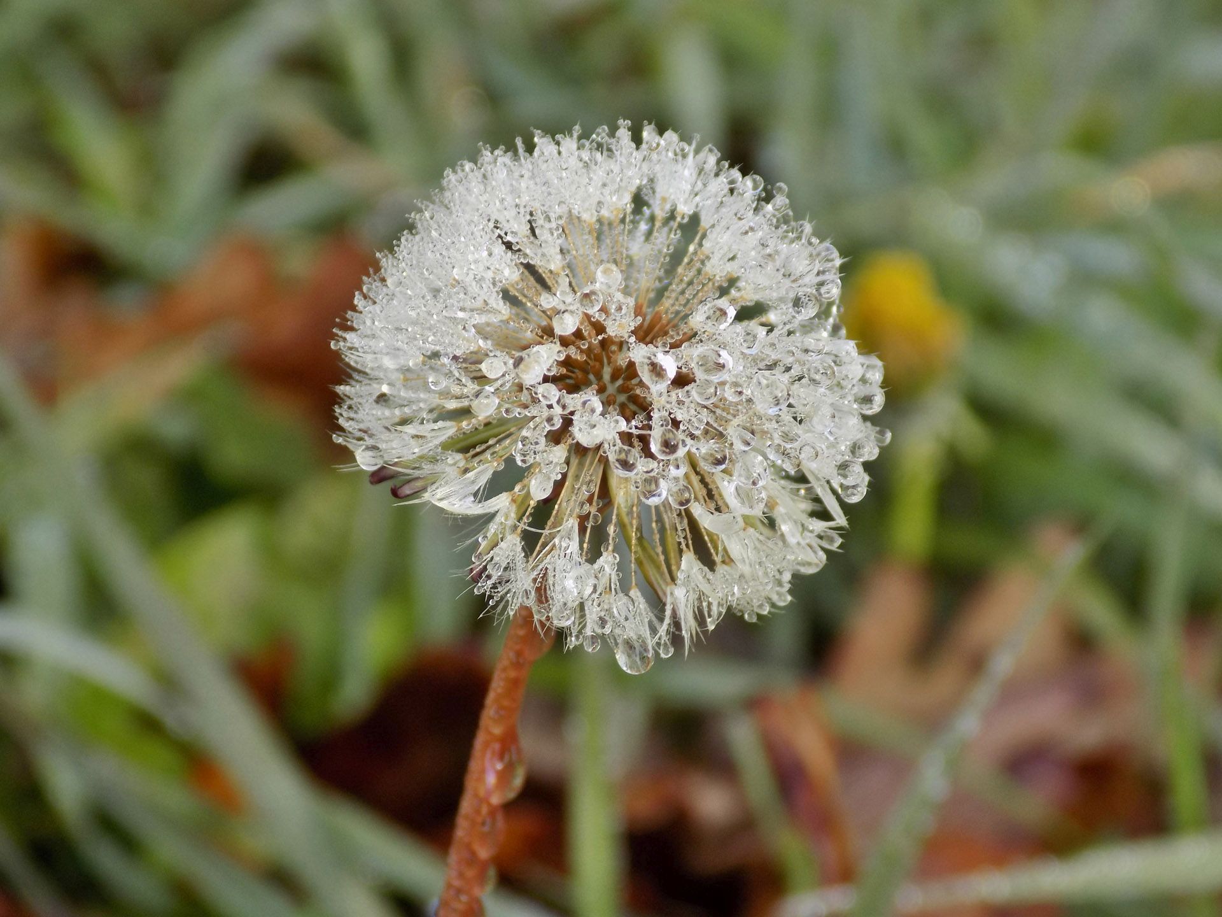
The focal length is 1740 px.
Is the dandelion seed at (617, 383) further away from the camera than the yellow flower at (902, 317)? (Y/N)
Answer: N.
From the camera's point of view, how much farther is point (1018, 82) than point (723, 351) (inches)? Number only.
Answer: 6.5
Check whether the distance from the camera to the green grass blade at (1172, 675) is below 3 in. (Y/N)
Answer: N.
